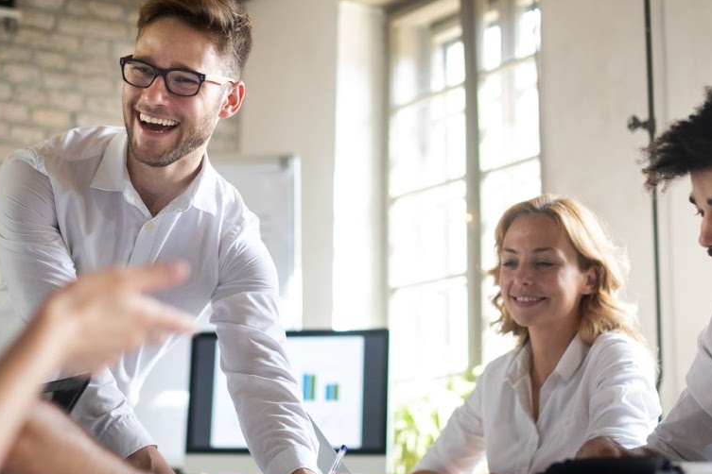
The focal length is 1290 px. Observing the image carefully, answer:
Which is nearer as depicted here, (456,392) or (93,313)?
(93,313)

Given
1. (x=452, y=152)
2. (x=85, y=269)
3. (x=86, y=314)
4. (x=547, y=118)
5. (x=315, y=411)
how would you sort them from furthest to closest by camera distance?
(x=452, y=152), (x=547, y=118), (x=315, y=411), (x=85, y=269), (x=86, y=314)

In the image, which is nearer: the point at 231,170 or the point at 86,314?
the point at 86,314

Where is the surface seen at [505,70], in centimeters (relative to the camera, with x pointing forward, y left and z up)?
(532, -62, 69)

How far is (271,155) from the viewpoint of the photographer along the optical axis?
539 cm

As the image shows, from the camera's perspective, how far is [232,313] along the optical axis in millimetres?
2615

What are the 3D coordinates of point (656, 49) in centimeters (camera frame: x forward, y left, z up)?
(426, -99, 62)

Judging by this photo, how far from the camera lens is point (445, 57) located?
5.83m

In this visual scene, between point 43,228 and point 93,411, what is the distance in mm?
517

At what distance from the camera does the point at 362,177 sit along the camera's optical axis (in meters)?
5.93

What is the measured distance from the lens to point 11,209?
2.58m

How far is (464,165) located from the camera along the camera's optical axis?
550cm

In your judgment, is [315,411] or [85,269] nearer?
[85,269]

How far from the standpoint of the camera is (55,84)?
6150 millimetres

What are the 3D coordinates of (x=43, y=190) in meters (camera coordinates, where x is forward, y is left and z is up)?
(2.64, 0.64, 0.10)

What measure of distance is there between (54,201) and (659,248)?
2.15 m

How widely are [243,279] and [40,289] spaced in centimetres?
42

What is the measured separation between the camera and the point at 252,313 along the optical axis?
2602 millimetres

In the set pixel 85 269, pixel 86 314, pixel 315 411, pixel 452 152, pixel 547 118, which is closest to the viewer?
pixel 86 314

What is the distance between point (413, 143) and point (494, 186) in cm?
71

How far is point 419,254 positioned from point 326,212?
1.57 ft

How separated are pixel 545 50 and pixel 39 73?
8.56ft

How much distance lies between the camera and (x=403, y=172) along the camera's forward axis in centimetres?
591
